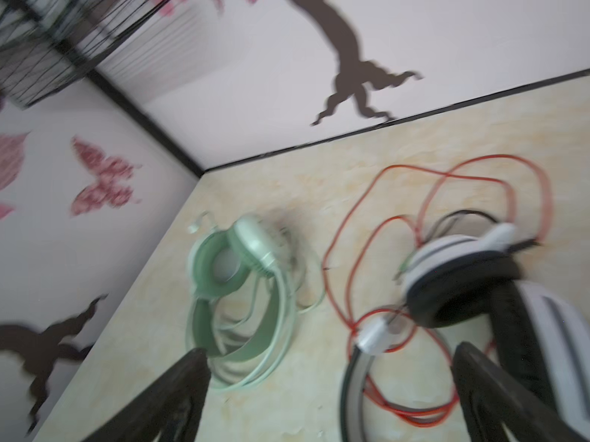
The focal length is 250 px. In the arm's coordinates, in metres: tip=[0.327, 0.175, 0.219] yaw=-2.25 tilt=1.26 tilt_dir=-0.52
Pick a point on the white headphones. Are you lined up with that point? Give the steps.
White headphones: pixel (456, 268)
Going straight down, the gripper lands at: (428, 420)
Gap right in the image ~ 0.060 m
Gap up in the image ~ 0.078 m
Image right, in the arm's axes = (cos(yaw), sin(yaw)) = (cos(-2.25), sin(-2.25)) = (-0.628, -0.778)
Image up, in the arm's axes = (-sin(yaw), cos(yaw)) = (0.778, -0.628)
Move = gap right * image right + gap up * image up = 0.060 * (-0.628, -0.778) + 0.078 * (0.778, -0.628) = (0.023, -0.096) m
Goal = tip + move = (0.327, 0.175) + (0.023, -0.096) = (0.350, 0.079) m
Distance to move = sqrt(0.023**2 + (-0.096)**2) = 0.099 m
Lined up (within 0.02 m)? 0.099 >= 0.02, so no
